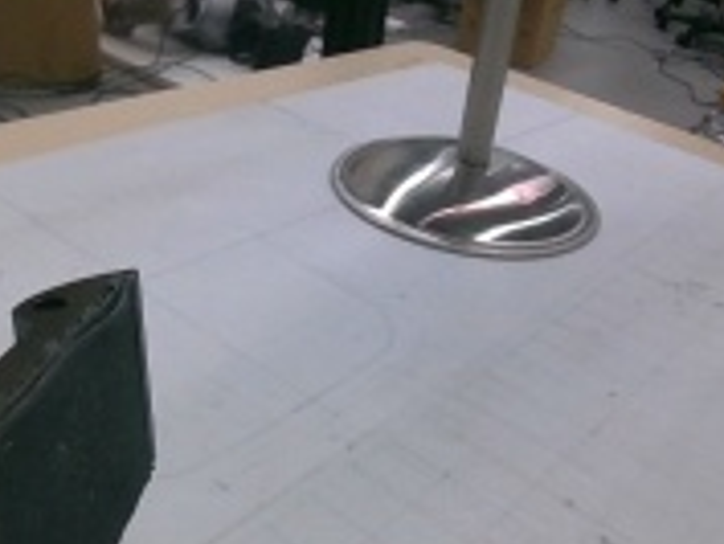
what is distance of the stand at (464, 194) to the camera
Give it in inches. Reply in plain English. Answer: Measured from the camera, the stand at (464, 194) is 18.5 in away.
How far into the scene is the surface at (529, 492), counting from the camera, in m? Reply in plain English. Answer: In this image, the depth of the surface at (529, 492) is roughly 0.290 m.
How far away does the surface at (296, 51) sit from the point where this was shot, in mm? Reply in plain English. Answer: In this image, the depth of the surface at (296, 51) is roughly 2525 mm.
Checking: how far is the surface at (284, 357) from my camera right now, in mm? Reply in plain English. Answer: The camera is separated from the surface at (284, 357) by 338 mm.
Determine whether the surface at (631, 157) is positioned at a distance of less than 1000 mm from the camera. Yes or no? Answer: yes
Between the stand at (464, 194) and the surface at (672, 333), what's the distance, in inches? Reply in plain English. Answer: In the real scene, the stand at (464, 194) and the surface at (672, 333) are separated by 5.3 in, point to point.
